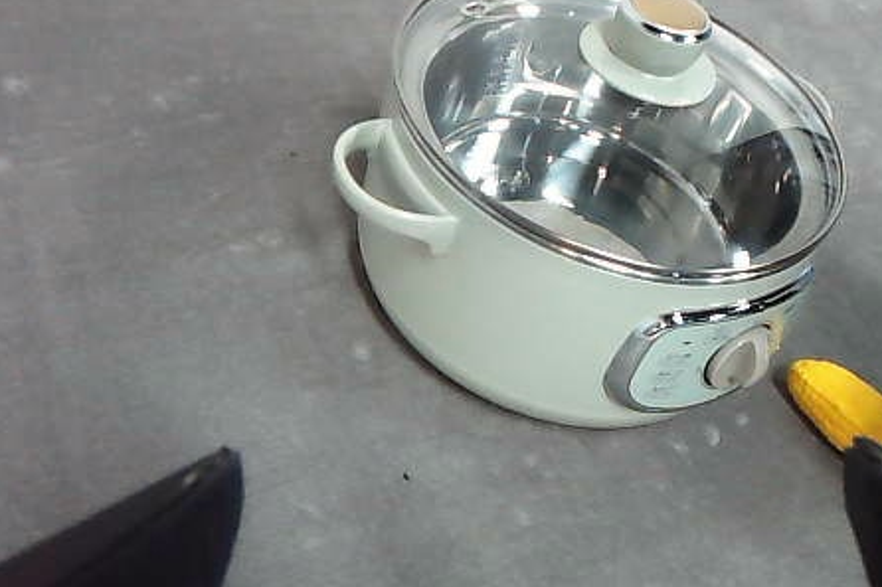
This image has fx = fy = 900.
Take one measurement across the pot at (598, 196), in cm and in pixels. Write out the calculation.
Real size: about 22.0 cm
Edge pixels: (385, 96), (798, 302)
Apparent size = sqrt((798 - 385)^2 + (302 - 96)^2) = 462 px
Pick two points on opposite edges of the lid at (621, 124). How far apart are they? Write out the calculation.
Real size: about 24.1 cm
Edge pixels: (396, 74), (844, 174)
Apparent size = sqrt((844 - 396)^2 + (174 - 74)^2) = 459 px
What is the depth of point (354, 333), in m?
0.49
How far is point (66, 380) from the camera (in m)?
0.43
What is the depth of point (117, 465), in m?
0.41
